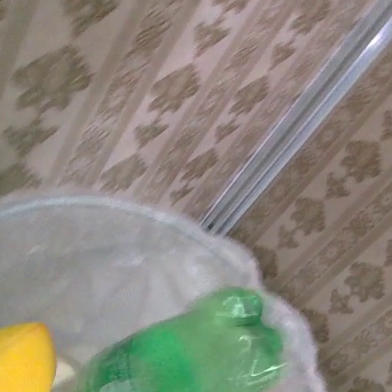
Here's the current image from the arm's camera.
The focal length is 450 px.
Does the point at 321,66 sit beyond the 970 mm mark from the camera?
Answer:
no
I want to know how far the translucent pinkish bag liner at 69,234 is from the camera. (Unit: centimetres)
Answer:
33.5
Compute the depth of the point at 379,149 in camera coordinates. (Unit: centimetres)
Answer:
64.0
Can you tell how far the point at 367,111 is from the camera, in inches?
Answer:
25.4
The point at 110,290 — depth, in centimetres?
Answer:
37.1
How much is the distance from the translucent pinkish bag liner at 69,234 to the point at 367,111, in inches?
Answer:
19.3
